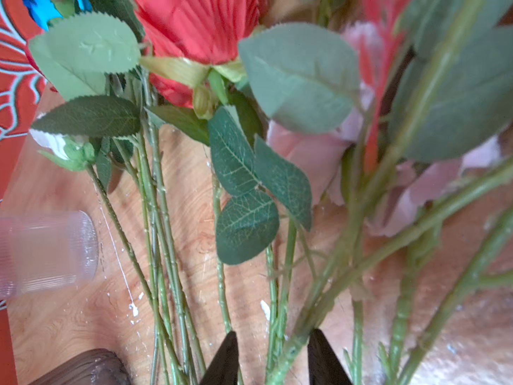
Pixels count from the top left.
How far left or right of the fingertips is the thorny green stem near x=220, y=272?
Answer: 3.8 centimeters to the left
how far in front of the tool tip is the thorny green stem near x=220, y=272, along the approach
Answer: 7.4 centimeters
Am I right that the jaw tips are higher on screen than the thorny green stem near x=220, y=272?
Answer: no
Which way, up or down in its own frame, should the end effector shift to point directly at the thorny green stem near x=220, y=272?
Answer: down
